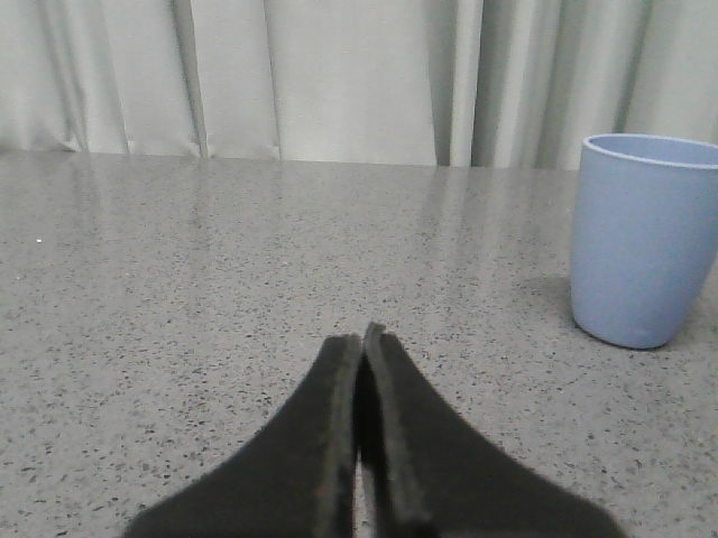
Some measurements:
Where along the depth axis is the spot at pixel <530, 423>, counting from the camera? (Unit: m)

0.243 m

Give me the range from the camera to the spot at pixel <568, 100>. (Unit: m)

0.691 m

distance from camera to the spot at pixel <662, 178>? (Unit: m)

0.255 m

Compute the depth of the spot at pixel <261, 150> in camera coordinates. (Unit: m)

0.669 m

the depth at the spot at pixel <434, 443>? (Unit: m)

0.075 m

